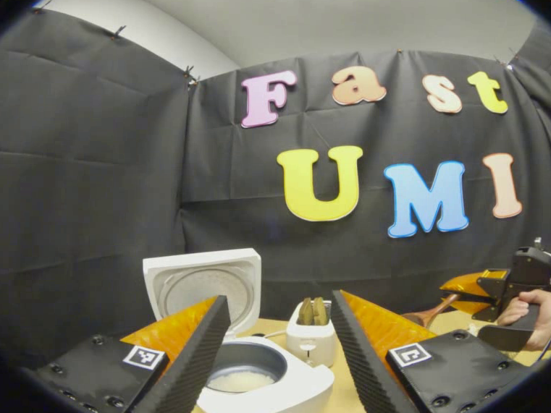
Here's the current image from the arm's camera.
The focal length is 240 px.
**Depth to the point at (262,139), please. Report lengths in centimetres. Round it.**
105

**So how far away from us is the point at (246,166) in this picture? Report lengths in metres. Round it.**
1.06

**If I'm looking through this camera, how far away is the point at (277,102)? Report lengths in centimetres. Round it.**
104

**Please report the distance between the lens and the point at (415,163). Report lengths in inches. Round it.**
32

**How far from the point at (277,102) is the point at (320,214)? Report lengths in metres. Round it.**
0.66

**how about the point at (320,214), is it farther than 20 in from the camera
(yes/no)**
Yes.

